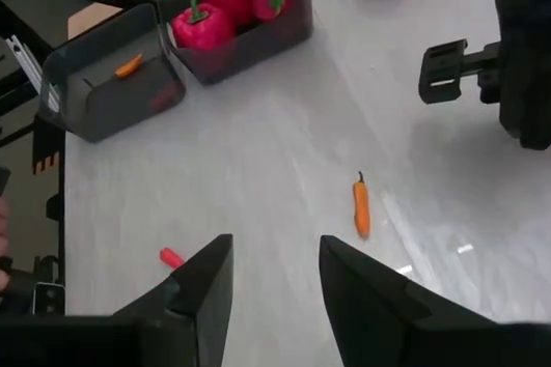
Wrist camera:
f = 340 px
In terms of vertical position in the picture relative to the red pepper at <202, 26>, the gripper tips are further down.
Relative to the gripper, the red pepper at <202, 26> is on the left.
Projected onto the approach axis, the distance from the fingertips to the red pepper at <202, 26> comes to 36.8 cm.
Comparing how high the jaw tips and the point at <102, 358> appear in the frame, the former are higher.
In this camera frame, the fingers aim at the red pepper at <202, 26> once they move up.
